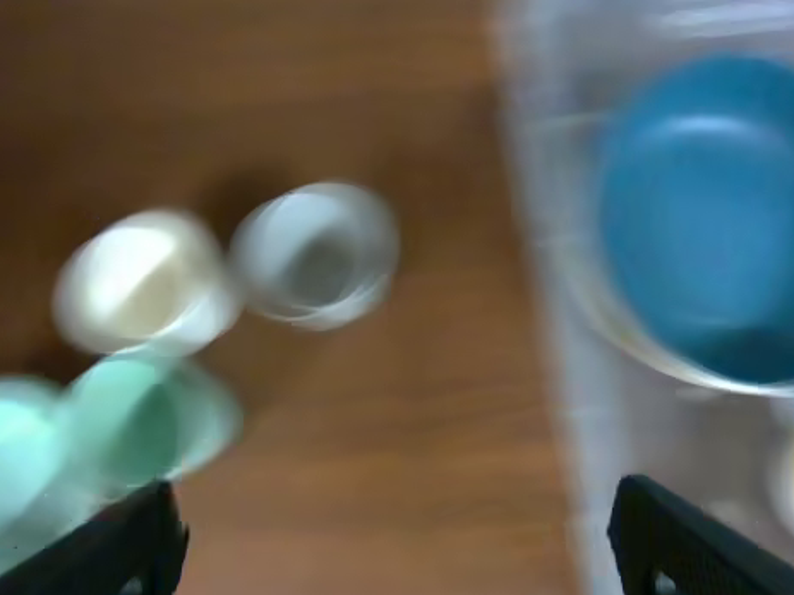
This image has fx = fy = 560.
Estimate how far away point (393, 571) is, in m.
0.36
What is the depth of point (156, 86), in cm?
45.2
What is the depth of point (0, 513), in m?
0.37
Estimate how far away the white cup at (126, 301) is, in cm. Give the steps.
Physical size ≈ 12.9 cm
Edge pixels: (62, 334), (220, 255)
Size in pixels = √((220 - 62)² + (334 - 255)²) = 177 px
Distance = focal length · physical size / size in pixels = 560 · 12.9 / 177 = 40.8 cm
